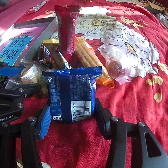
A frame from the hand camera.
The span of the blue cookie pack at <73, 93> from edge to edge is 5 cm.
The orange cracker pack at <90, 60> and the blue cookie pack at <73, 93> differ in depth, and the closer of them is the blue cookie pack.
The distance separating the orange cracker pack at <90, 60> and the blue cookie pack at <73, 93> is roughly 6 cm.
